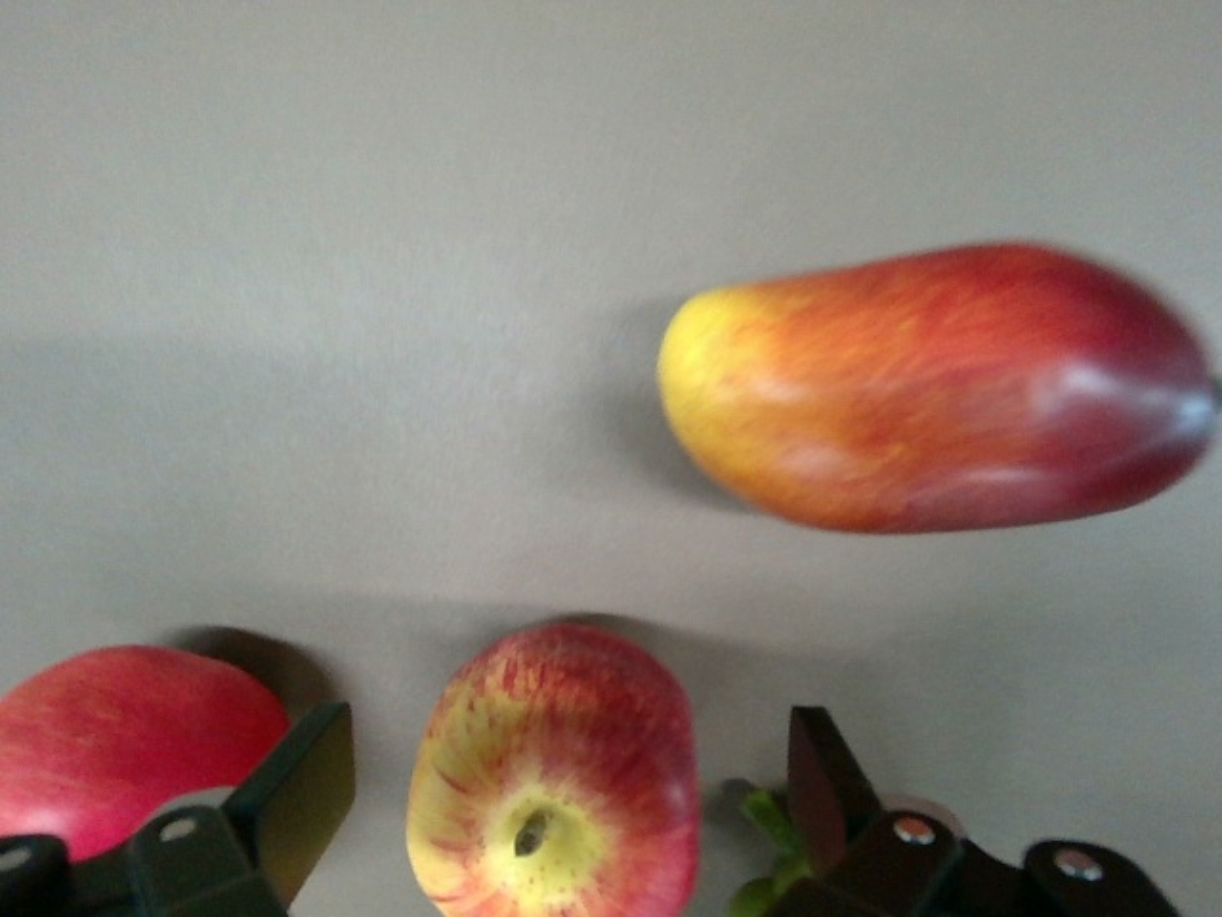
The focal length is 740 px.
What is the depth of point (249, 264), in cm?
21.2
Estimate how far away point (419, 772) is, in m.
0.162
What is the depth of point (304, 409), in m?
0.215
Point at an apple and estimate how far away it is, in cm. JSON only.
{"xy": [554, 797], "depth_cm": 15.5}
